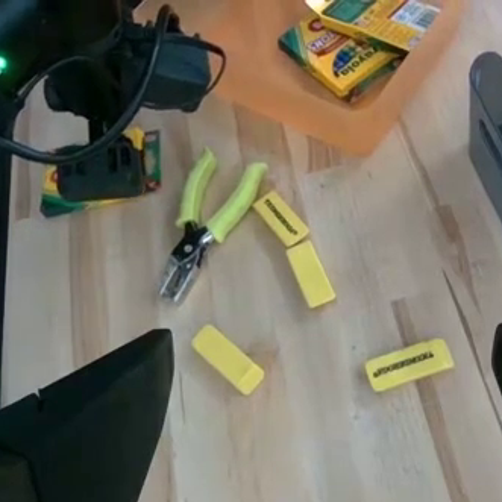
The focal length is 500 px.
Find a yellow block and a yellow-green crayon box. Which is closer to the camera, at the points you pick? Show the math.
Yellow block: pixel (419, 361), depth ≈ 33.2 cm
Yellow-green crayon box: pixel (349, 65), depth ≈ 43.5 cm
Compare the depths: 33.2 < 43.5
Answer: yellow block
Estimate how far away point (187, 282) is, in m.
0.392
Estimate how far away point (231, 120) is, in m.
0.456
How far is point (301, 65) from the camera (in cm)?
45.6
